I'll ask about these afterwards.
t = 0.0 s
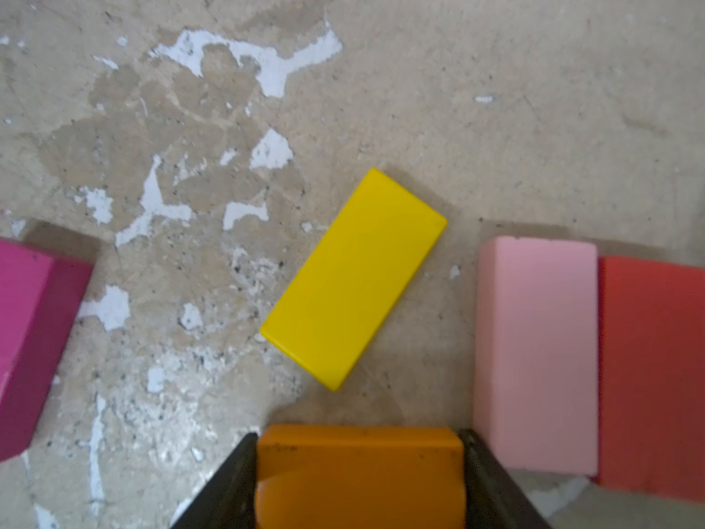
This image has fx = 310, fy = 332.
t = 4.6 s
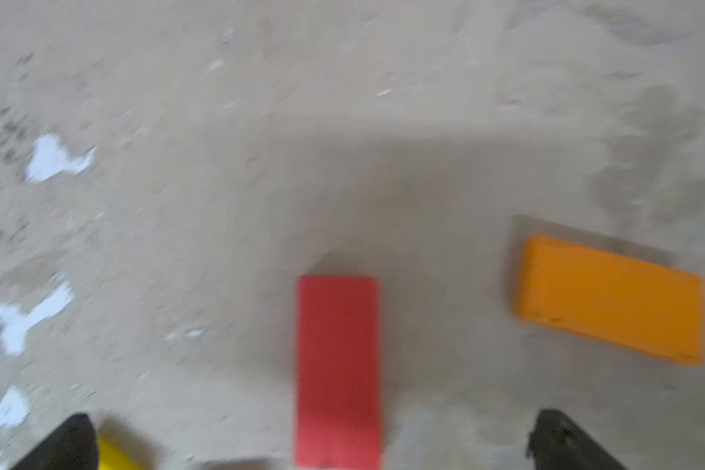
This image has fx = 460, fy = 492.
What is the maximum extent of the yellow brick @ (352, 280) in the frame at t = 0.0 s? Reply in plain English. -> 0.057 meters.
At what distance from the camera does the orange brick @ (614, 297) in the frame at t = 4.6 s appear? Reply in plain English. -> I'd say 0.159 meters.
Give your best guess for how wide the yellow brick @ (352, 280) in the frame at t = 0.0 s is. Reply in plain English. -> I'd say 0.028 meters.
